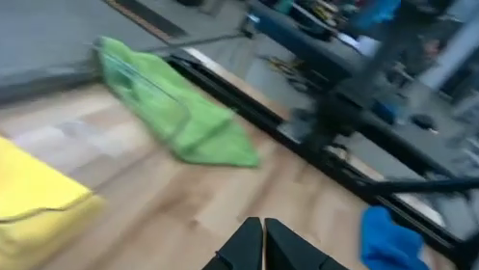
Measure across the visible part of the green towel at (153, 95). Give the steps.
Real size ≈ 31.3 cm
Edges: (98, 55), (248, 166)
Size in pixels = sqrt((248 - 98)^2 + (166 - 55)^2) = 187 px
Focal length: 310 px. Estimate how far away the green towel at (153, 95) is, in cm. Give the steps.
Distance from the camera = focal length * real size / size in pixels = 310 * 31.3 / 187 = 51.9 cm
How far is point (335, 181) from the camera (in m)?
0.640
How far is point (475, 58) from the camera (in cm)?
384.0
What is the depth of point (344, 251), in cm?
48.7
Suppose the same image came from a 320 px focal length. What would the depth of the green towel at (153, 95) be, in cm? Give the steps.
Distance from the camera = focal length * real size / size in pixels = 320 * 31.3 / 187 = 53.6 cm
